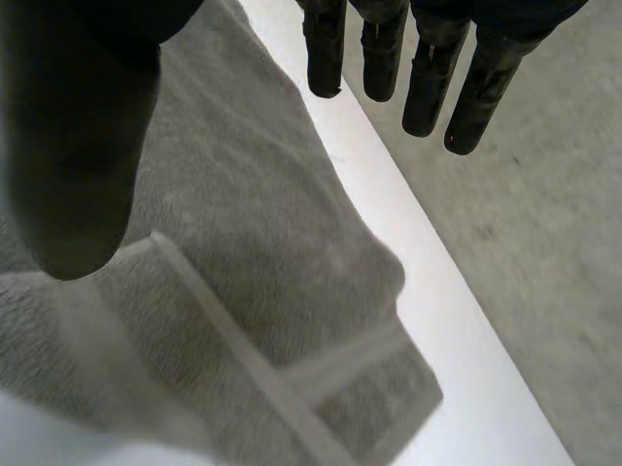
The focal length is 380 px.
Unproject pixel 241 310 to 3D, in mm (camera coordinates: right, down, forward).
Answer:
(-51, 62, 294)

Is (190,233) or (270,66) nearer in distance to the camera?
(190,233)

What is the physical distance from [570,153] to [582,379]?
33.5cm

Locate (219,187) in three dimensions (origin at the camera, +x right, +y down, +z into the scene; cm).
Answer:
(-8.0, -3.8, 34.5)

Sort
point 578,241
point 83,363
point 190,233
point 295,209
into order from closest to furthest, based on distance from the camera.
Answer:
point 83,363, point 190,233, point 295,209, point 578,241

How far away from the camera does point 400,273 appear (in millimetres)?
501

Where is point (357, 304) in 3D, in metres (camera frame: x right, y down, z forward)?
(0.051, 0.077, 0.395)

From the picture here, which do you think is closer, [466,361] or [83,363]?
[83,363]

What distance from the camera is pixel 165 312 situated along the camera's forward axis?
0.826 feet

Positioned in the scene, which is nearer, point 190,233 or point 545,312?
point 190,233

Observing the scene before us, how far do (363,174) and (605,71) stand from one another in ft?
1.144

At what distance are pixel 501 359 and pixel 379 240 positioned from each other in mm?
287

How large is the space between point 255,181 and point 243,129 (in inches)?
2.96

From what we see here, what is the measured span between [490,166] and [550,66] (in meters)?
0.161

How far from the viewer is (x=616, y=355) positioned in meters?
0.540

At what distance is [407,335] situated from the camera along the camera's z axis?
43.2 centimetres

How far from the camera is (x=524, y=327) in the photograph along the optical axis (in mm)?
608

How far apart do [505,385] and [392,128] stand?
47.0 centimetres

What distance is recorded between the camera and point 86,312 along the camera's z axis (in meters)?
0.223

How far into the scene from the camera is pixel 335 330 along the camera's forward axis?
1.157 feet

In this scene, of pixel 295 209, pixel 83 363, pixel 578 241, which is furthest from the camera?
pixel 578 241

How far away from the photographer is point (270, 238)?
0.356 metres

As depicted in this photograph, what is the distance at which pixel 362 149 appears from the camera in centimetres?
64.0
